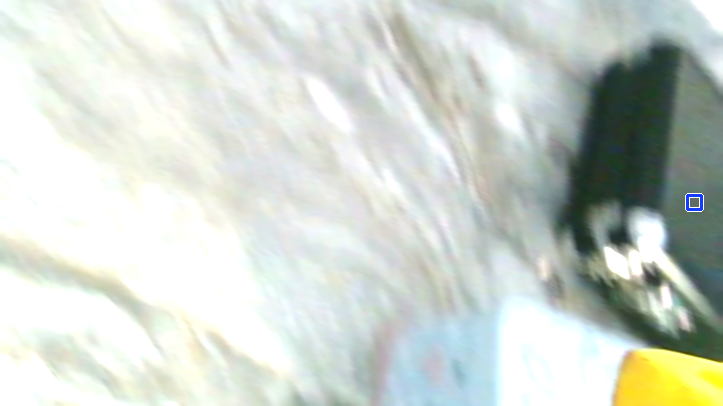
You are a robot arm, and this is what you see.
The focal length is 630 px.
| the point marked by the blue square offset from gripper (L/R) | 25.3cm to the right. |
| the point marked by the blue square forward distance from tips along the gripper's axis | 27.4cm. |
